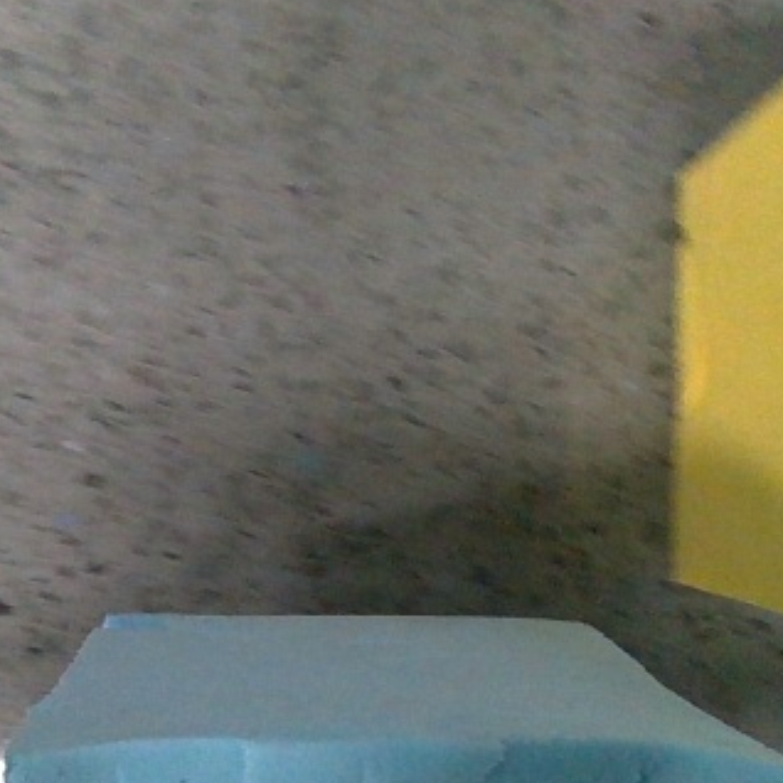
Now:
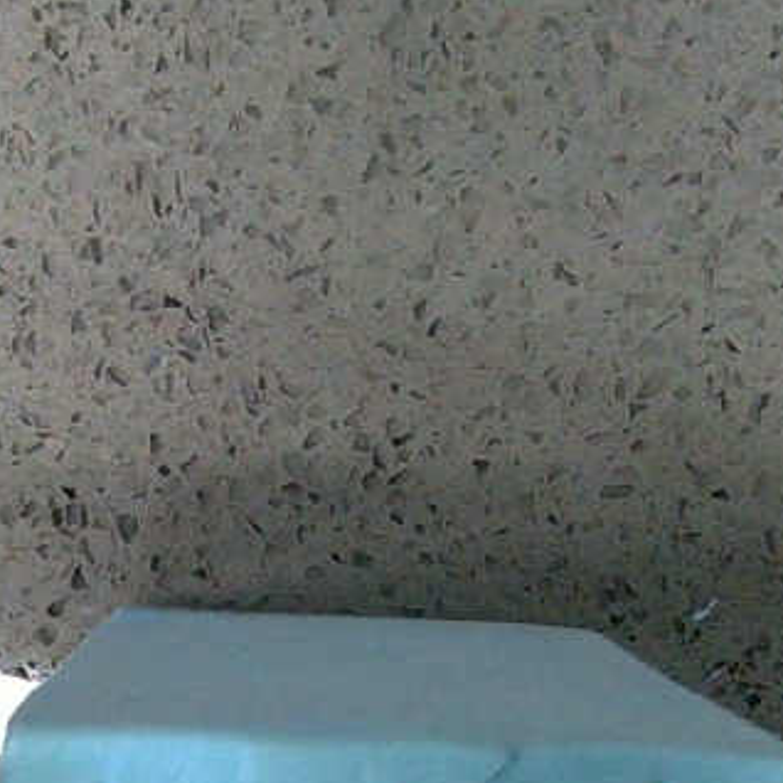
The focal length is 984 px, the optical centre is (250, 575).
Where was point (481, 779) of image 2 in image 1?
moved
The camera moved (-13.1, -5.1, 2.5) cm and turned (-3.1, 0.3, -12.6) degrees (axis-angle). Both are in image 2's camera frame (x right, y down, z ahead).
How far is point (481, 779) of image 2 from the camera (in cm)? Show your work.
In image 1: it moved, so can't triangulate
Depth ≈ 6.7 cm
